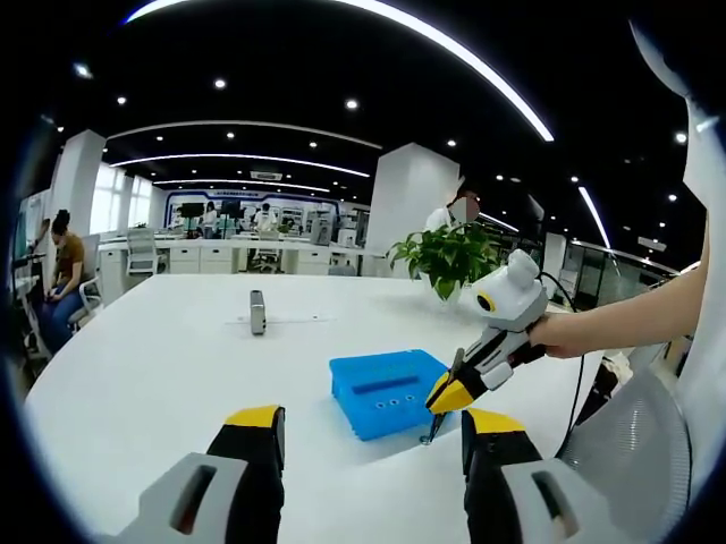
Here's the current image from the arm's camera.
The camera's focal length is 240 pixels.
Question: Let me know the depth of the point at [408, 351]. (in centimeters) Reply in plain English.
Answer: The estimated depth of the point at [408, 351] from the camera is 37.8 cm.

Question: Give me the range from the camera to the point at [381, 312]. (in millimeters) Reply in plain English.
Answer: The point at [381, 312] appears at a camera distance of 736 mm.

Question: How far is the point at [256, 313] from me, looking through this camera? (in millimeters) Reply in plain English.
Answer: The z-distance from the camera to the point at [256, 313] is 441 mm.

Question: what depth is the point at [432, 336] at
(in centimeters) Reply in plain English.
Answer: The depth of the point at [432, 336] is 59.7 cm.

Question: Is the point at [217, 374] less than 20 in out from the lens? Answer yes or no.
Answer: Yes

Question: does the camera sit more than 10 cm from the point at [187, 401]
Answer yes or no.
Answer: Yes

